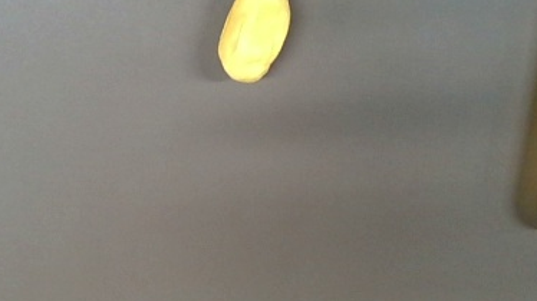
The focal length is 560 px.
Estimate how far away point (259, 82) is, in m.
0.544
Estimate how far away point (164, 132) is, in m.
0.560
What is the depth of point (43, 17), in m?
0.528
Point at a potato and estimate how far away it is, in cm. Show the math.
Position in the image: (257, 19)
Edge pixels: (226, 20), (284, 39)
Size in pixels = √((284 - 226)² + (39 - 20)²) = 61 px
Real size ≈ 5.4 cm
Distance from the camera = focal length × real size / size in pixels = 560 × 5.4 / 61 = 49.6 cm
